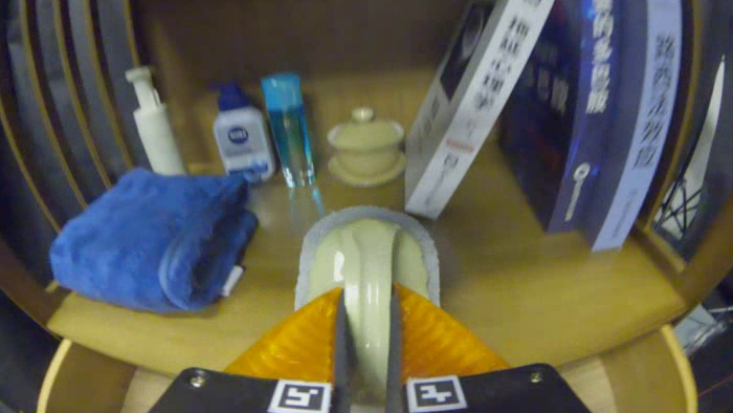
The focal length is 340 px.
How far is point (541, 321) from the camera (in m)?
0.19
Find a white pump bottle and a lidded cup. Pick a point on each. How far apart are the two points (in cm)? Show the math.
White pump bottle: pixel (153, 124), depth ≈ 33.7 cm
Lidded cup: pixel (365, 148), depth ≈ 34.1 cm
Gap in the image plane ≈ 24.6 cm
Depth gap = 34.1 − 33.7 = 0.4 cm
Distance = √(gap in the image plane² + depth gap²) = √(24.6² + 0.4²) = 24.6 cm
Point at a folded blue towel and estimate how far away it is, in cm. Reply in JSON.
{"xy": [151, 240], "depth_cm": 21.1}
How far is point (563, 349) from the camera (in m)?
0.16
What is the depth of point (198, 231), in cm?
22.7
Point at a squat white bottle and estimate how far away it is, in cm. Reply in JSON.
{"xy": [243, 134], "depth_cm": 37.4}
